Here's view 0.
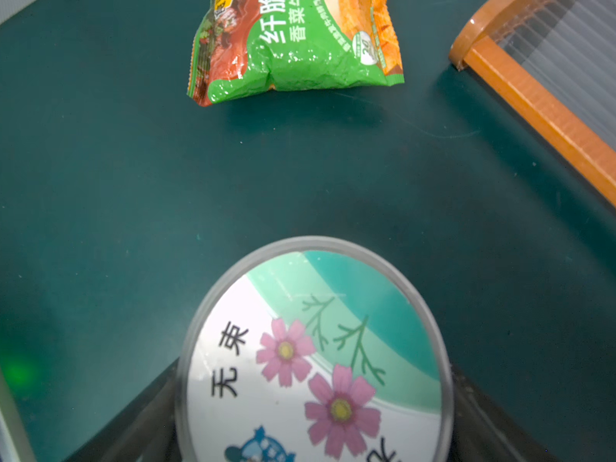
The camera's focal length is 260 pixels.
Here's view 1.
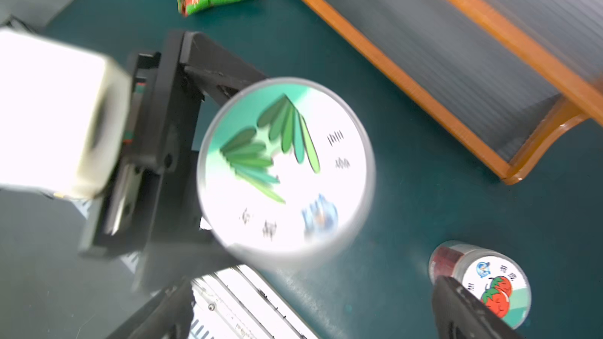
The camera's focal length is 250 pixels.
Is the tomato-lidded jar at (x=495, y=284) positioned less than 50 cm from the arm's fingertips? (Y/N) Y.
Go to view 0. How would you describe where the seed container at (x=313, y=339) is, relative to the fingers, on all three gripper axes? 0 cm right / 3 cm up / 1 cm back.
